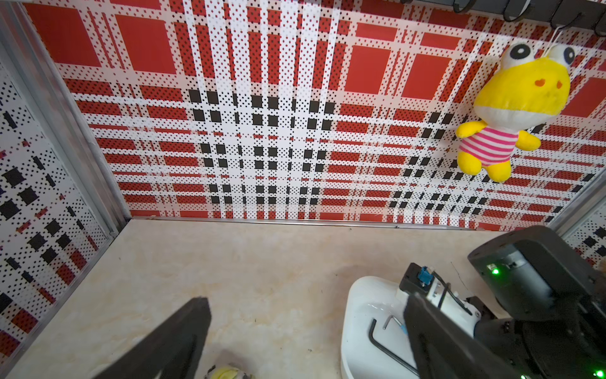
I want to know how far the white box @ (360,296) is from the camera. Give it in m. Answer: 0.378 meters
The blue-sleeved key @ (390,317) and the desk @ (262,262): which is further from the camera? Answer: the desk
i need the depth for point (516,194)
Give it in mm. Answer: 591 millimeters
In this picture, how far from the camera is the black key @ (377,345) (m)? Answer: 0.347 meters
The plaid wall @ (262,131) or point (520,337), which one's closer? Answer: point (520,337)
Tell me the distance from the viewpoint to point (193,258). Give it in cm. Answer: 43.4 centimeters
